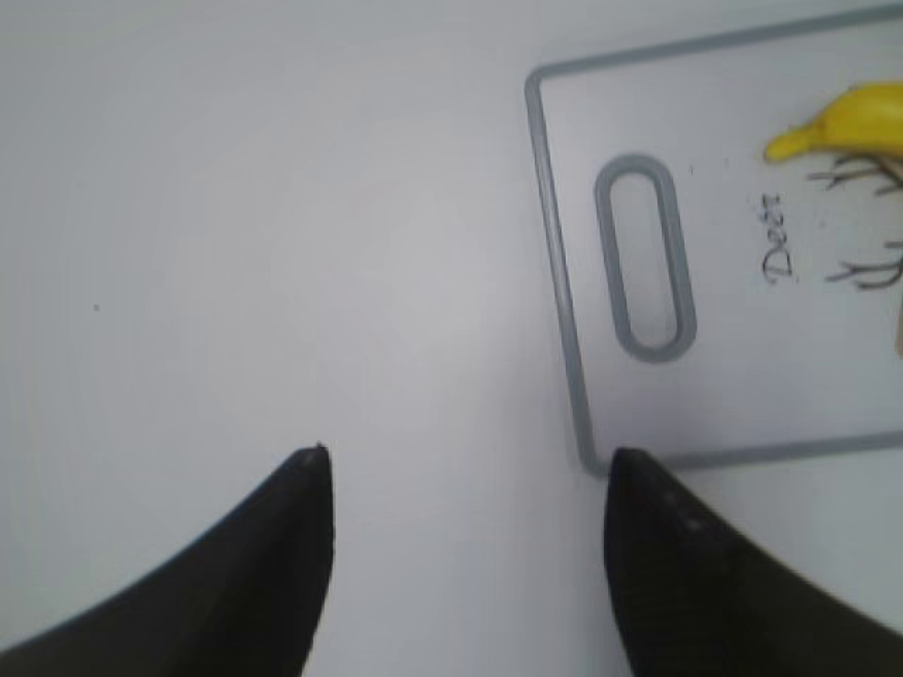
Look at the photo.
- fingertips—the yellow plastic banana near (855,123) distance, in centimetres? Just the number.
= 30.0
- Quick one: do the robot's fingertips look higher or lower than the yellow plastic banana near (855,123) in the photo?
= lower
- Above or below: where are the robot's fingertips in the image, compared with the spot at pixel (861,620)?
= above
